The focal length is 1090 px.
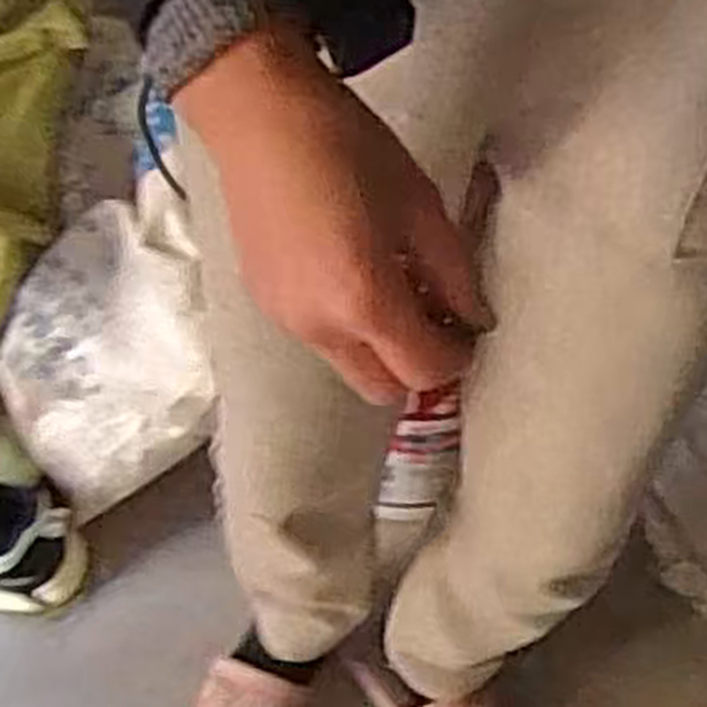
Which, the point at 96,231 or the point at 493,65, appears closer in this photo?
the point at 493,65

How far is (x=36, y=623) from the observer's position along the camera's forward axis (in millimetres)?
1052

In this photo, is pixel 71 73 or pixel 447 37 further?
pixel 71 73

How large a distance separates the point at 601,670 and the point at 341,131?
2.718 ft

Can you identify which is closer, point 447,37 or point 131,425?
point 447,37

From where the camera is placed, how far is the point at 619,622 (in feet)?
3.535

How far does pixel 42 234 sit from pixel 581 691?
652 mm

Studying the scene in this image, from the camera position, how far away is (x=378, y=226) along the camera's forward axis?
1.173ft

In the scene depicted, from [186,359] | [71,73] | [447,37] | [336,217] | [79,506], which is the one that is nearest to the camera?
[336,217]

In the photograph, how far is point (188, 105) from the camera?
36.7cm

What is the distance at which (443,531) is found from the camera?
819 millimetres

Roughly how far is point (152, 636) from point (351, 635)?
0.636 feet

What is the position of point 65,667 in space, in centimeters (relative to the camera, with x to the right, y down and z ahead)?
(-27.8, 30.3, 103.0)

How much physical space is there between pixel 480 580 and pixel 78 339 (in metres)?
0.417

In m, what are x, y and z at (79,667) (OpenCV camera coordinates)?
(-0.263, 0.302, 1.029)

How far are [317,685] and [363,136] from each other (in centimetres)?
73.5

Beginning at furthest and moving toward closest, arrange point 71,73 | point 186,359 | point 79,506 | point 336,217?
point 79,506 > point 71,73 > point 186,359 > point 336,217

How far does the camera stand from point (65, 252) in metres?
0.896

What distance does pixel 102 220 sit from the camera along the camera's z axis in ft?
2.869

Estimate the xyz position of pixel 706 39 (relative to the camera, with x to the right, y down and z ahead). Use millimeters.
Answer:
(143, -127, 457)

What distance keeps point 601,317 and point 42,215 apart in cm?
50.0

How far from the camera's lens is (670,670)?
3.442ft

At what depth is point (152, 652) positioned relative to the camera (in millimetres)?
1027
